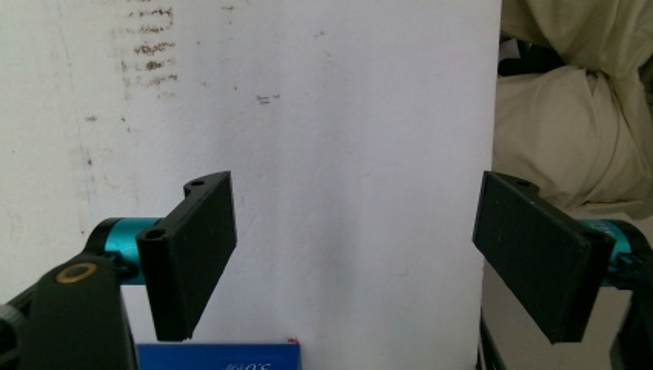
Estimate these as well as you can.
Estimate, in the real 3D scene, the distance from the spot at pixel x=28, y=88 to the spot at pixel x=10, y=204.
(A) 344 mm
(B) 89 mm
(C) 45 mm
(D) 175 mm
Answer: B
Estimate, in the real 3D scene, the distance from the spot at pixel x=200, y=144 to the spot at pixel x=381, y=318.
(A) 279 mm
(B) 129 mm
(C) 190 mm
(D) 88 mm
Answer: C
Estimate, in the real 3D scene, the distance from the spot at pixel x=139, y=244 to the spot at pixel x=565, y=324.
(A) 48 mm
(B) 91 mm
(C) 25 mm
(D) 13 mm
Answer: B
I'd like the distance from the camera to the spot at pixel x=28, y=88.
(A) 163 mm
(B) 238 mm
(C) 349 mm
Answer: B
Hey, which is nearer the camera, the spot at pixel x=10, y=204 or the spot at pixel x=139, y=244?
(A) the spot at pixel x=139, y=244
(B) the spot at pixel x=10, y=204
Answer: A
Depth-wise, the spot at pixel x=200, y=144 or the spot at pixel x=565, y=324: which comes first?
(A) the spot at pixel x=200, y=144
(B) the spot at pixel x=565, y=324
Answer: B
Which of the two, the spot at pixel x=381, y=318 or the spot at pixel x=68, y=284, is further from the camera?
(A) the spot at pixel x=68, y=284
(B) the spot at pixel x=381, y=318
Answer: B
